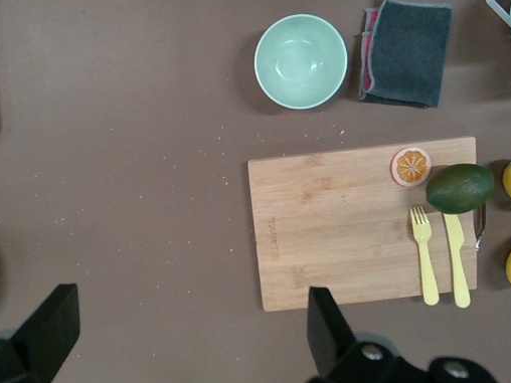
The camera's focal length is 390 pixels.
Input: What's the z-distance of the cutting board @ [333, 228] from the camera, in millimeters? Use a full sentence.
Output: The cutting board @ [333, 228] is at a depth of 579 mm.
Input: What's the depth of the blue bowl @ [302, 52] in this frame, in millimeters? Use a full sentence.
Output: The blue bowl @ [302, 52] lies at roughly 538 mm from the camera.
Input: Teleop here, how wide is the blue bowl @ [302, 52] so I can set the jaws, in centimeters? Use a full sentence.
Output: The estimated width of the blue bowl @ [302, 52] is 12.0 cm.
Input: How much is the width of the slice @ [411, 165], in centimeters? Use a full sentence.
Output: A grasp on the slice @ [411, 165] requires a jaw opening of about 5.8 cm.
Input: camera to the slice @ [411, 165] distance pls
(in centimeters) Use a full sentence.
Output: Seen from the camera, the slice @ [411, 165] lies at a depth of 55.9 cm.
